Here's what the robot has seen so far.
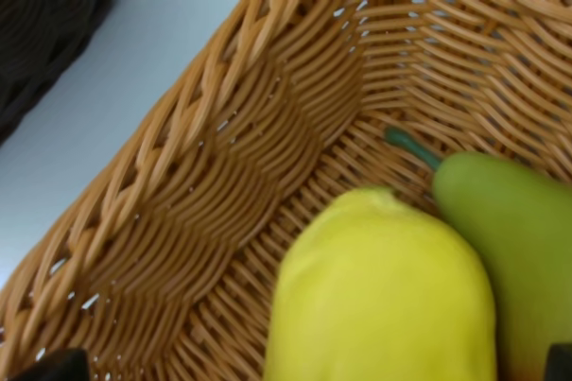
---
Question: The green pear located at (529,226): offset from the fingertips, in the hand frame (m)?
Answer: Right: 0.052 m; up: 0.021 m; forward: 0.033 m.

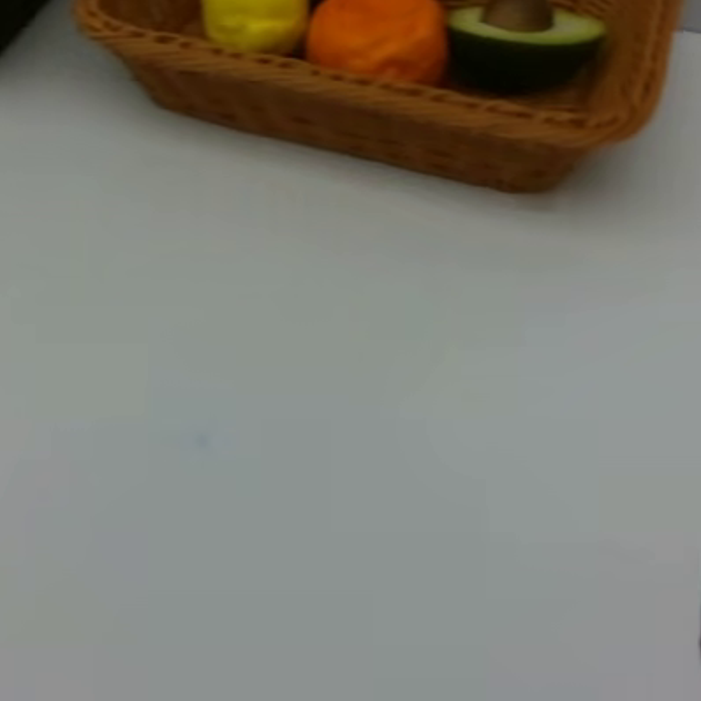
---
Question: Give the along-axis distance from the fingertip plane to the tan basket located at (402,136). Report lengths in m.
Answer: 0.423 m.

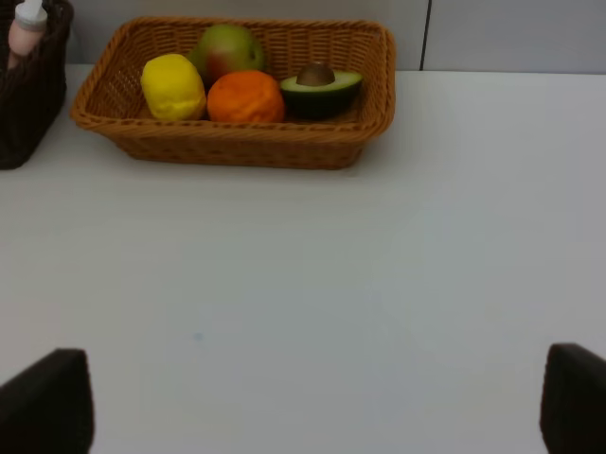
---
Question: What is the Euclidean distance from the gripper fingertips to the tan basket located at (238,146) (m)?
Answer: 0.430 m.

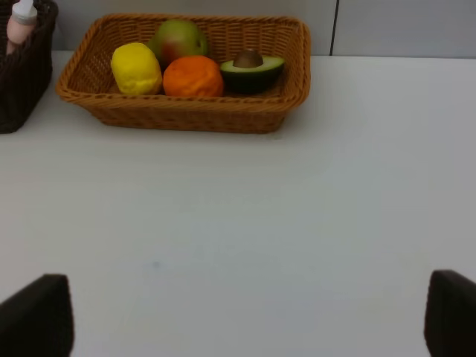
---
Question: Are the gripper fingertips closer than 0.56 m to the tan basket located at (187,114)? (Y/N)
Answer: Y.

